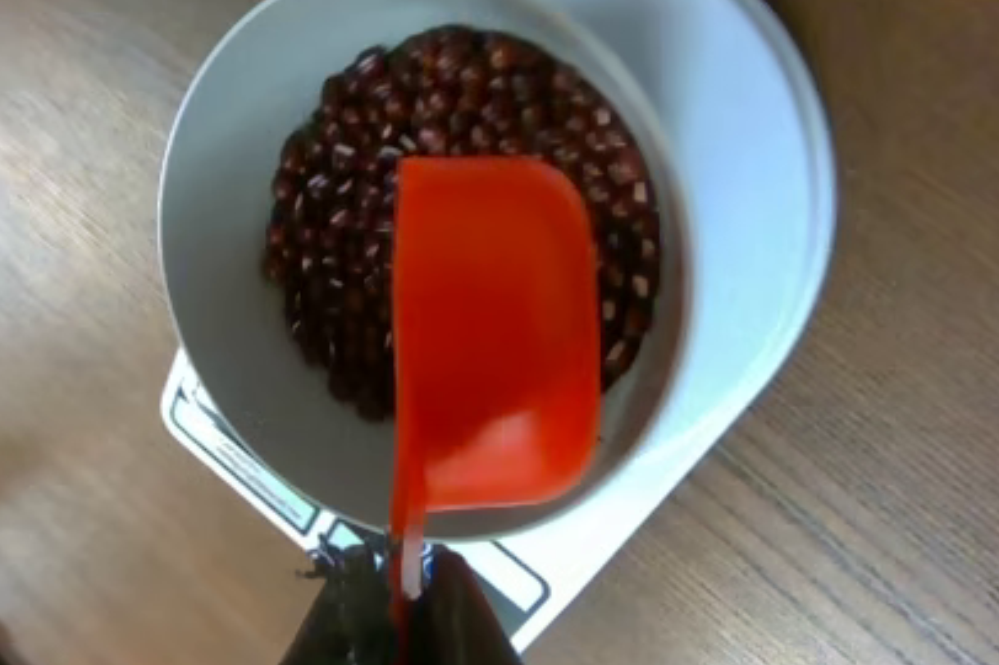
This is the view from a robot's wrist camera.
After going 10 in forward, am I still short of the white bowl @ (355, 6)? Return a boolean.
false
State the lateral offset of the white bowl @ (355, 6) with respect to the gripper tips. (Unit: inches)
0.5 in to the left
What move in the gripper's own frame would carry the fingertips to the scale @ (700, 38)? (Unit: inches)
2.4 in to the right; 2.0 in up; 4.2 in forward
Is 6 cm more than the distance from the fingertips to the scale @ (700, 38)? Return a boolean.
false
